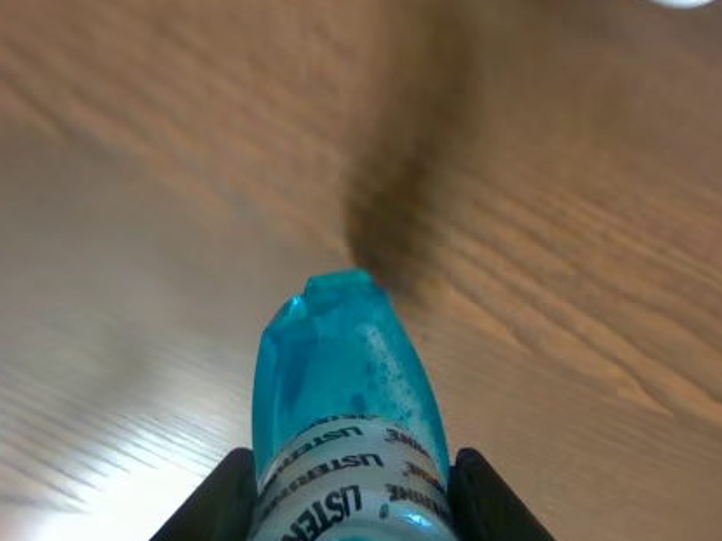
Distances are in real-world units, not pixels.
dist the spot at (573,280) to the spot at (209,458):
8.8 in
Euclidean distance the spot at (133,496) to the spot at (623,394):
11.2 in
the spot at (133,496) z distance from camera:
11.9 in
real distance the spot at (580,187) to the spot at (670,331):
4.0 in
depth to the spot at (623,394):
13.0 in
